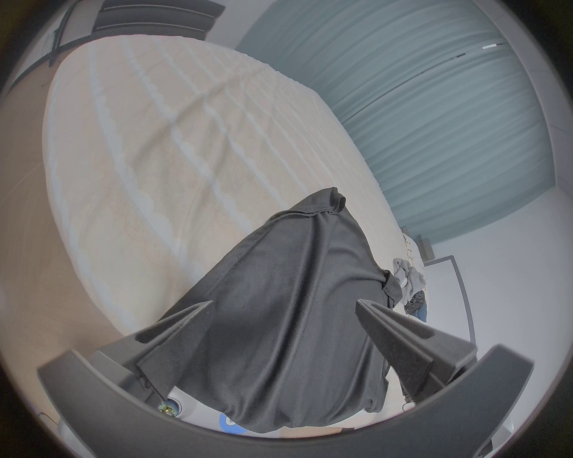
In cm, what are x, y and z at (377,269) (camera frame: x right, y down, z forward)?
(27.1, 12.1, 41.0)

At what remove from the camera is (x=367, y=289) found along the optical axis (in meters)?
0.334

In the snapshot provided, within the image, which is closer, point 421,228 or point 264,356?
point 264,356

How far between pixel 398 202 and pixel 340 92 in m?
1.228

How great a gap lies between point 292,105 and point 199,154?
1.442 feet

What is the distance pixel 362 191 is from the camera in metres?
0.592

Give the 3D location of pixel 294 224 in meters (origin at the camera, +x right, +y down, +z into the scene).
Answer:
(0.012, -0.007, 0.227)

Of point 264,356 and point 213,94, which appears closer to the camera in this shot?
point 264,356

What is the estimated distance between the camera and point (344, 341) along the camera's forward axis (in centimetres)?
22.1

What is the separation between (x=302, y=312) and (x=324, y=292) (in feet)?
0.203

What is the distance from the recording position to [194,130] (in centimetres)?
15.9

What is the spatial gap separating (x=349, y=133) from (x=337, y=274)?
1.502m

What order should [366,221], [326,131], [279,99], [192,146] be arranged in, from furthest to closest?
[326,131] > [366,221] > [279,99] > [192,146]

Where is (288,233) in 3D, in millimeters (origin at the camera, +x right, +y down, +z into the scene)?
(3, 6, 213)

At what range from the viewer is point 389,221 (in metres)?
0.892

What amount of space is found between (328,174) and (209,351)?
0.423 metres

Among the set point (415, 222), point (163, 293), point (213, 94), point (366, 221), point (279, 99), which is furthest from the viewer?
point (415, 222)

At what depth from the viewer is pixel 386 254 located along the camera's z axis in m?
0.566

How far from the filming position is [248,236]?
0.542 feet

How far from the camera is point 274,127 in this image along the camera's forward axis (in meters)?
0.289

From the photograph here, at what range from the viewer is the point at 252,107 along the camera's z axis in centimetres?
26.1

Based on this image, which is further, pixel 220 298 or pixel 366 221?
pixel 366 221

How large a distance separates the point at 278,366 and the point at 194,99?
0.371m
